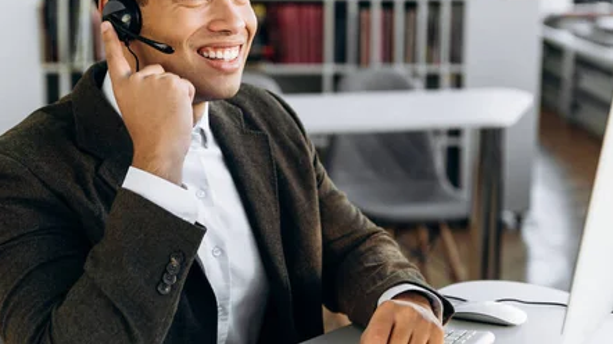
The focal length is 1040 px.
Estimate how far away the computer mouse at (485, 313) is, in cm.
158.0
